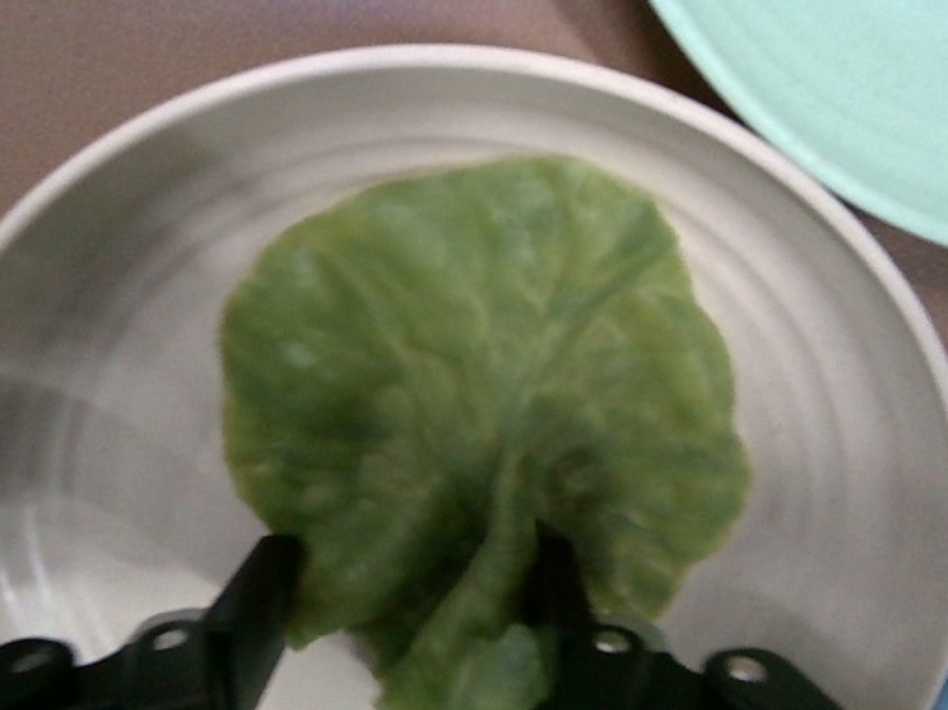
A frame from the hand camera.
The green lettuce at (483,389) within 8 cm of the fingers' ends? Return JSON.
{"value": true}

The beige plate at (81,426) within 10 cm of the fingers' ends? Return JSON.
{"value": true}

